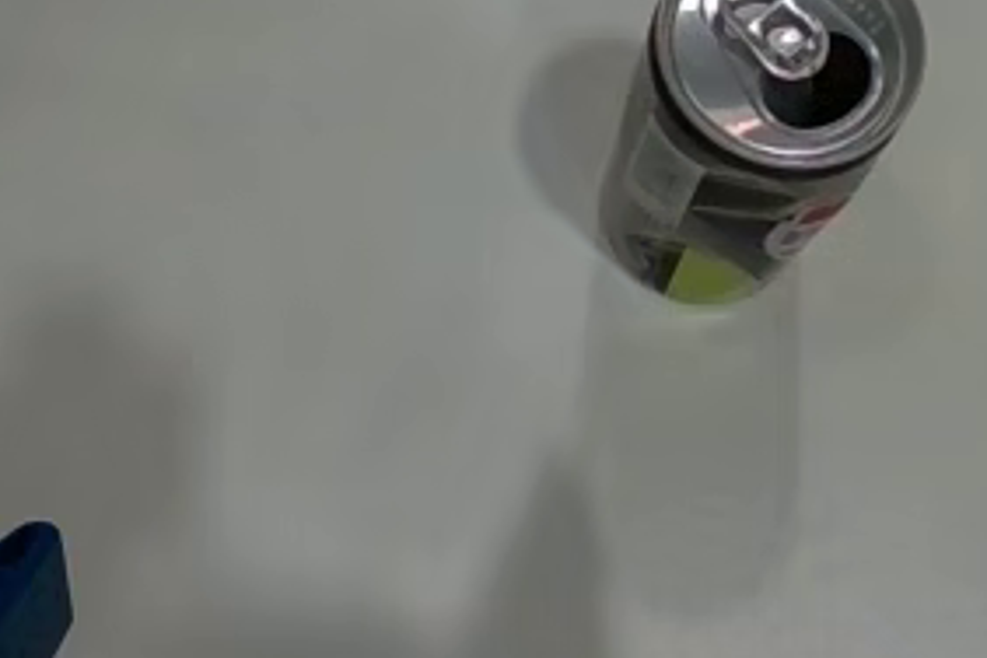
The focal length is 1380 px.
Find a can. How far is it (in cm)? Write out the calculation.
Location: (761, 85)
Opposite edges: (644, 48), (857, 181)
Span in the image = √((857 − 644)² + (181 − 48)²) = 251 px
Actual span ≈ 4.7 cm
Depth = focal length × actual span ÷ span in the image = 1380 × 4.7 ÷ 251 = 25.8 cm
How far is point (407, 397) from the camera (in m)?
0.325
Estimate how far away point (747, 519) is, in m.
0.324
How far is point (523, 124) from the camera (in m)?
0.353
